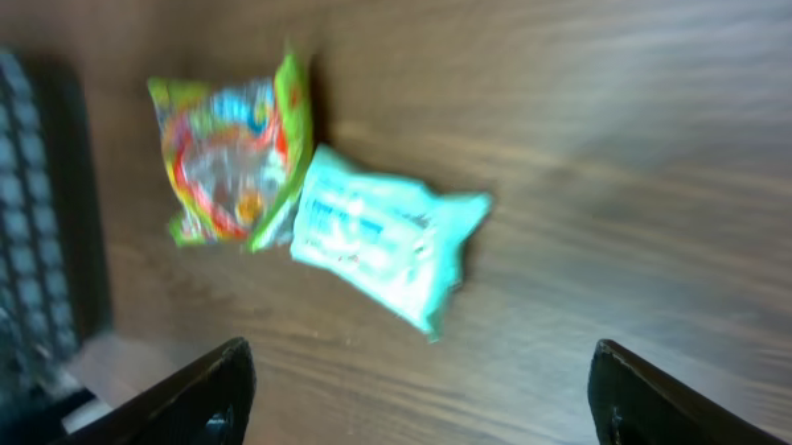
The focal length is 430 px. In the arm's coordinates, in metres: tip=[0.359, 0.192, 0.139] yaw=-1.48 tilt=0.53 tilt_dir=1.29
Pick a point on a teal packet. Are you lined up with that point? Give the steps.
Teal packet: at (384, 231)
Going straight down, the gripper lands at: (558, 212)
Error right in the picture ≈ -0.091 m
Error up in the picture ≈ -0.017 m
Picture right, in the arm's axes = (cos(yaw), sin(yaw)) = (cos(-1.48), sin(-1.48)) = (0.091, -0.996)
Picture up, in the arm's axes = (-sin(yaw), cos(yaw)) = (0.996, 0.091)
Move = error right × picture right + error up × picture up = -0.091 × (0.091, -0.996) + (-0.017) × (0.996, 0.091) = (-0.025, 0.089) m
Target = tip + move = (0.359, 0.192) + (-0.025, 0.089) = (0.334, 0.281) m
Distance to move = √((-0.025)² + 0.089²) = 0.092 m
Lined up (within 0.02 m)? 0.092 ≥ 0.02, so no
